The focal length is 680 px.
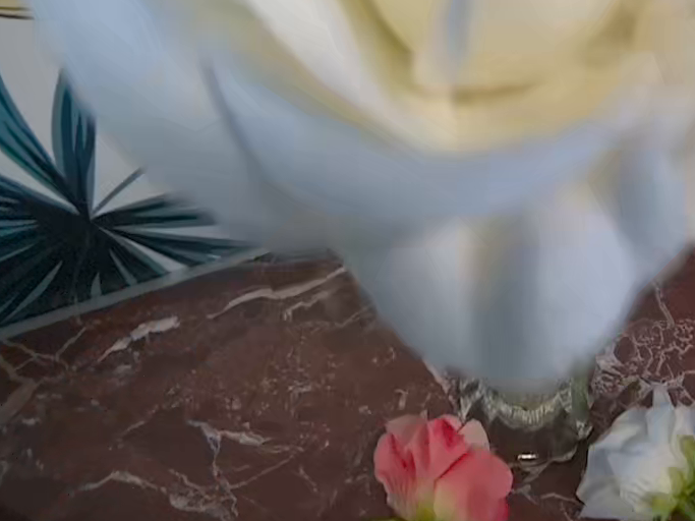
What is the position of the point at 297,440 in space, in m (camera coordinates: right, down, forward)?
(-0.026, 0.108, 0.470)

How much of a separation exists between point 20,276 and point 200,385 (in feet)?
0.572

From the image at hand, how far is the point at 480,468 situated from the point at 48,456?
28.1 cm

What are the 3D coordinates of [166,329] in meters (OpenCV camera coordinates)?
(-0.124, 0.046, 0.556)

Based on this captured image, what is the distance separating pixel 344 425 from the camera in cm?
46.9

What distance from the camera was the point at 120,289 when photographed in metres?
0.620

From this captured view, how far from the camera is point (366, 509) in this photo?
16.85 inches

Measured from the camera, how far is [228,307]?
0.560 metres

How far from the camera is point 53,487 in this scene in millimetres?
483

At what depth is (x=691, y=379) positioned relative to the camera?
0.436 m

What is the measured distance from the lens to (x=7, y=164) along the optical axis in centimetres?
53.8

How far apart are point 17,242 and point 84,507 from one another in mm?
201

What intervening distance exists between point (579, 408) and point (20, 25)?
16.45 inches

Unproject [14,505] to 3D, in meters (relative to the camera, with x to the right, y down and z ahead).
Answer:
(-0.189, 0.137, 0.481)

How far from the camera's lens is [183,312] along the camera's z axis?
0.566 m

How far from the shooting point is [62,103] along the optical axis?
52.2cm
